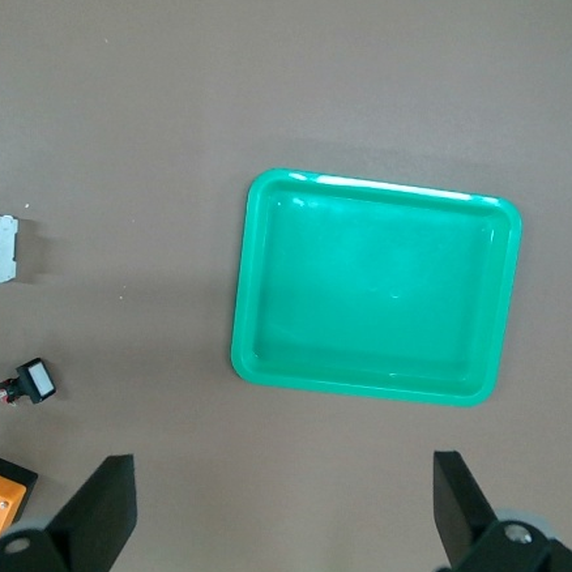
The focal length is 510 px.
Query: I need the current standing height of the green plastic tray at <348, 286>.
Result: 25 millimetres
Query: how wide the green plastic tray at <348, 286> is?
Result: 332 millimetres
